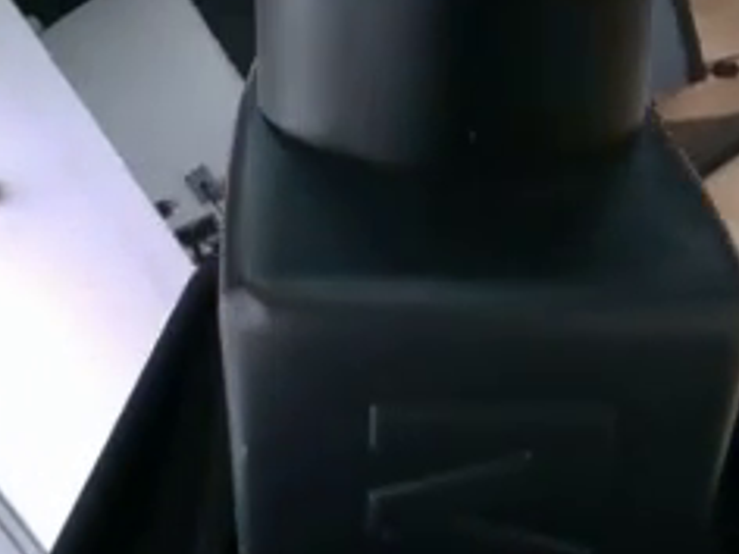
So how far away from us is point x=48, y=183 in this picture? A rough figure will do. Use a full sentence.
Point x=48, y=183 is at a depth of 360 centimetres.
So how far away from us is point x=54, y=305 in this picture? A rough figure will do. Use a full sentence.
Point x=54, y=305 is at a depth of 365 centimetres.
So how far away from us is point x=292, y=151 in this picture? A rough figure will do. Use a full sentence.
Point x=292, y=151 is at a depth of 8 centimetres.
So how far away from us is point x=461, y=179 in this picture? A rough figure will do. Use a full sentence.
Point x=461, y=179 is at a depth of 7 centimetres.
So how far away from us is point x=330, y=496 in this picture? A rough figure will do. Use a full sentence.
Point x=330, y=496 is at a depth of 7 centimetres.
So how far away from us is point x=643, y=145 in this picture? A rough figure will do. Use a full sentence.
Point x=643, y=145 is at a depth of 8 centimetres.
